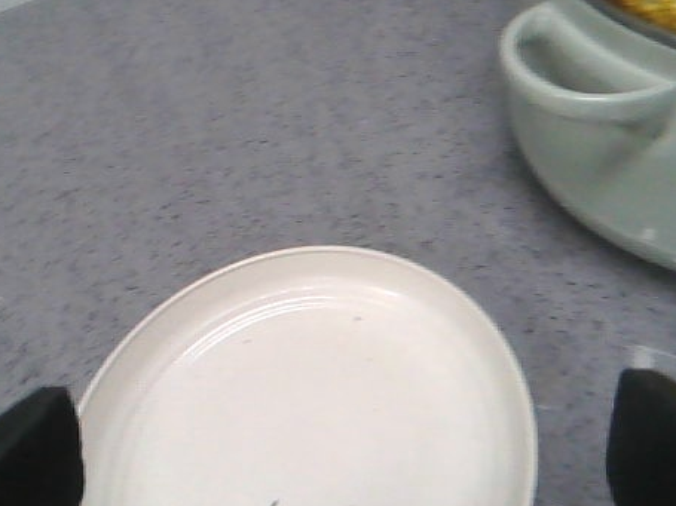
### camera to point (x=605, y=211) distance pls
327 mm.

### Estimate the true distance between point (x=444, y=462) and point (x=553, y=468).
44 mm.

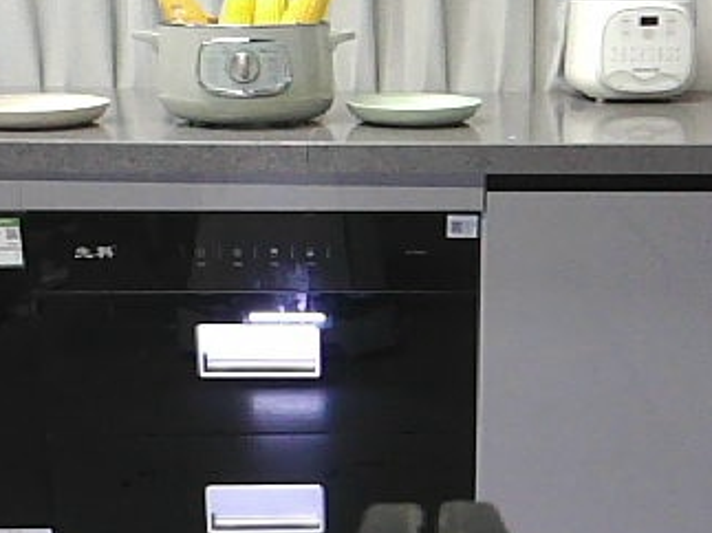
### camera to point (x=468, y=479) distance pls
1499 mm.

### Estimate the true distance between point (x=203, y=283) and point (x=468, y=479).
450 mm.

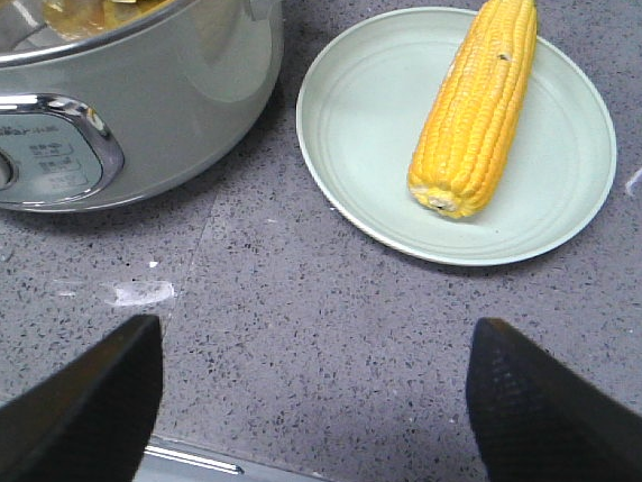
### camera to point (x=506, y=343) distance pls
105 mm.

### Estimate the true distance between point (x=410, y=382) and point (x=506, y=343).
202 mm.

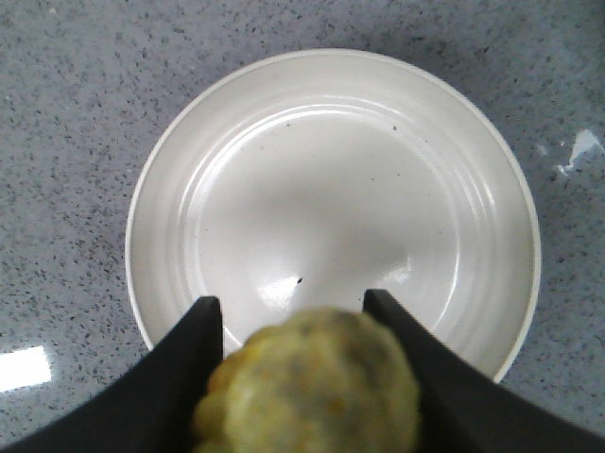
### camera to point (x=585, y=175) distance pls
235 mm.

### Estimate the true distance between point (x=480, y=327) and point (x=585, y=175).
92 mm.

